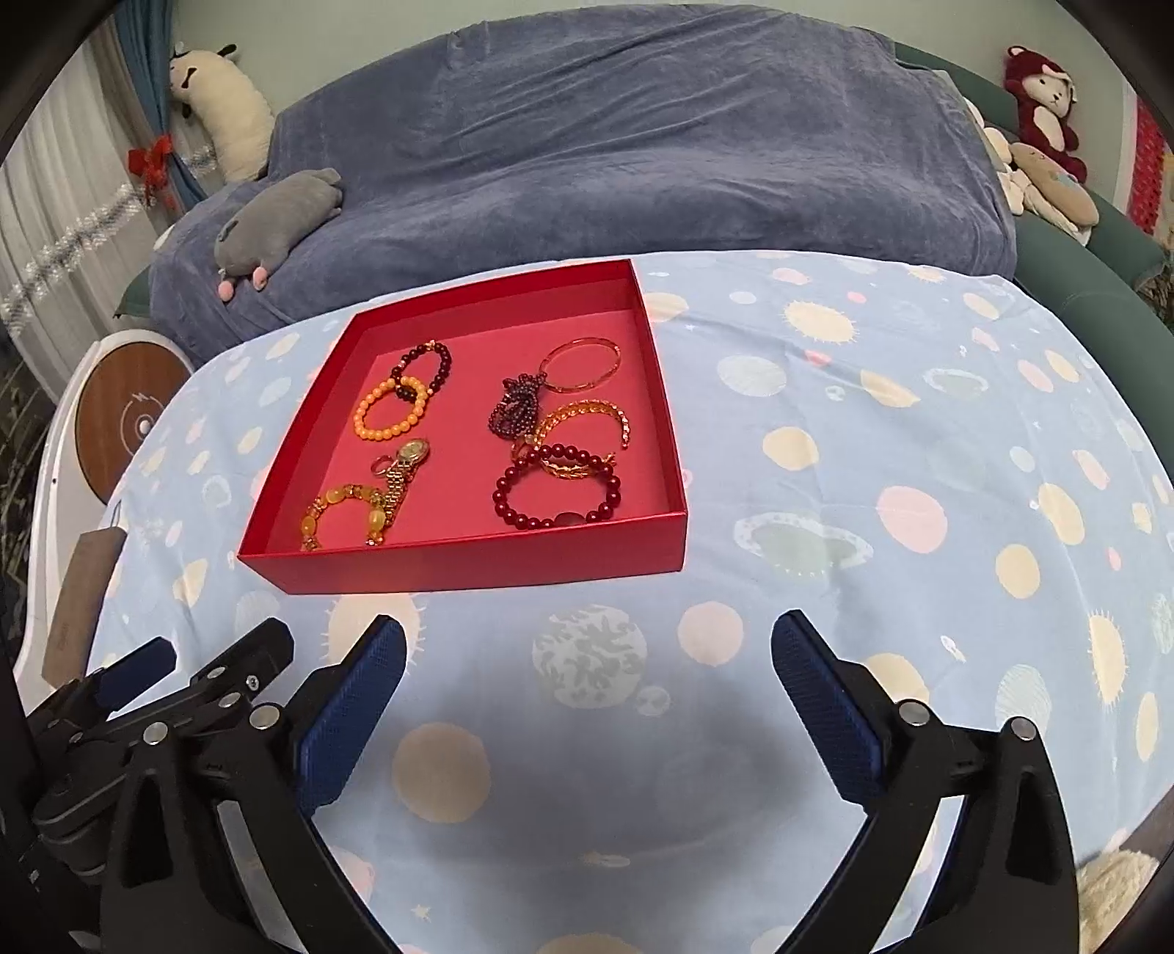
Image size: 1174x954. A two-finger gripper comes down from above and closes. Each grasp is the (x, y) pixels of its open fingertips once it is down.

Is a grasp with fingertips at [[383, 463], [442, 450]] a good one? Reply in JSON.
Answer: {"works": true}

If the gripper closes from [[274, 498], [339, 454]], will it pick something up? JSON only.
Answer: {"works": true}

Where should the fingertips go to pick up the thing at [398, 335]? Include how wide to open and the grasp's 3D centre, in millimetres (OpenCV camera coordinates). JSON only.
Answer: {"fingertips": [[379, 459], [454, 442]], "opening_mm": 58, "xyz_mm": [-116, -29, 287]}

